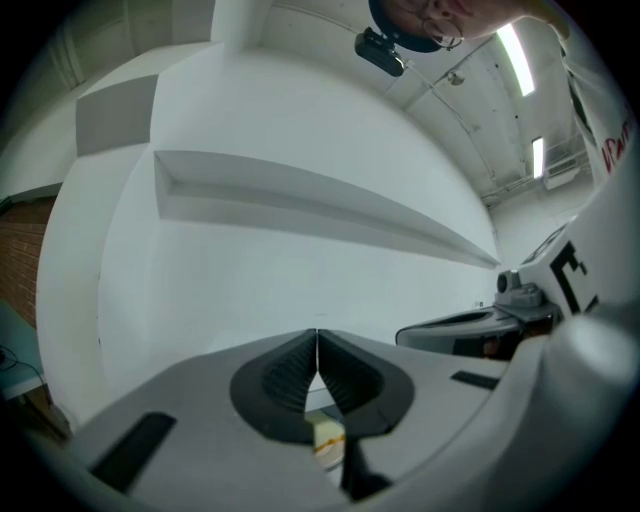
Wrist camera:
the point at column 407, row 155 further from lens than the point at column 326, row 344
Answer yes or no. yes
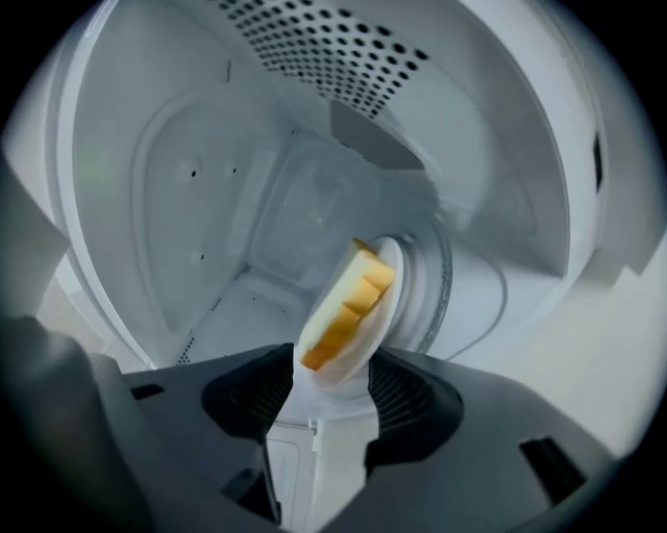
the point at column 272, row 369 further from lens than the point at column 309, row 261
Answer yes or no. no
